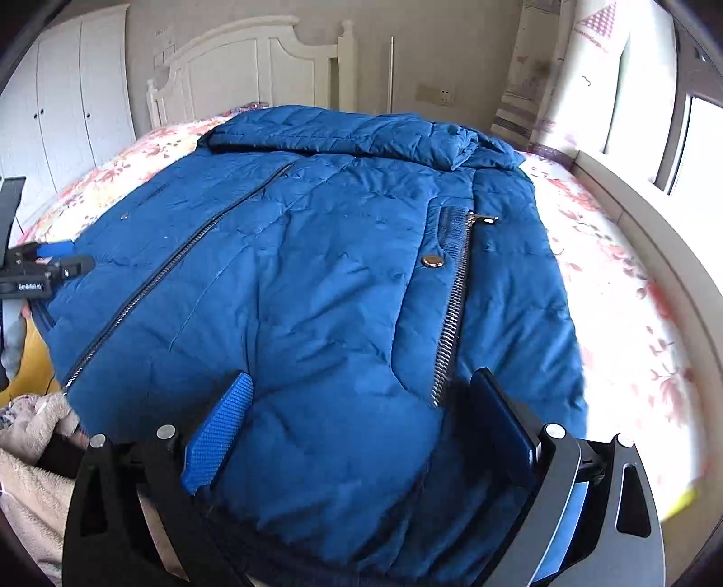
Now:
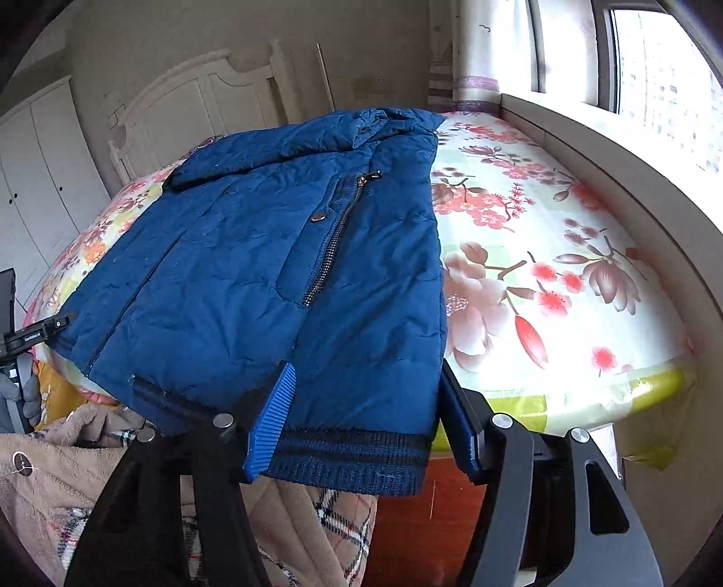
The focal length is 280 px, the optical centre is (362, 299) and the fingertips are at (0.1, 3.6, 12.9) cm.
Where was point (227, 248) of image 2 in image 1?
[307, 273]
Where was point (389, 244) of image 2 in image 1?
[537, 343]
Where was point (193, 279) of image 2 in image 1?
[250, 313]
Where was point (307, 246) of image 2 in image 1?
[428, 306]
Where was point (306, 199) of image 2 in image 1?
[407, 224]
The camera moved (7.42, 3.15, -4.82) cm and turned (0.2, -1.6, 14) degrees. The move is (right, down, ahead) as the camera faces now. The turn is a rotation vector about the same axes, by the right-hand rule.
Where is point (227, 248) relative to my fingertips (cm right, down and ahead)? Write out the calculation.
In image 1: (307, 273)
Lens distortion: too large to triangulate
Depth ≈ 20.8 cm
Right of the camera ≈ -11.1 cm
Down from the camera ≈ -4.2 cm
From the fingertips = (right, down, depth) - fingertips = (-11.1, -4.2, 20.8) - (0.1, 3.6, 12.9) = (-11.2, -7.8, 7.9) cm
Between the fingers? no
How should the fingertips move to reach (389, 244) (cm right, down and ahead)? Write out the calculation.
In image 1: (537, 343)
Lens distortion: too large to triangulate
Depth ≈ 16.5 cm
Right of the camera = (x - centre x) × depth / focal length = (389 - 362) × 16.5 / 280 = 1.6 cm
Down from the camera = (y - centre y) × depth / focal length = (244 - 299) × 16.5 / 280 = -3.2 cm
From the fingertips = (right, down, depth) - fingertips = (1.6, -3.2, 16.5) - (0.1, 3.6, 12.9) = (1.5, -6.8, 3.6) cm
Between the fingers? no
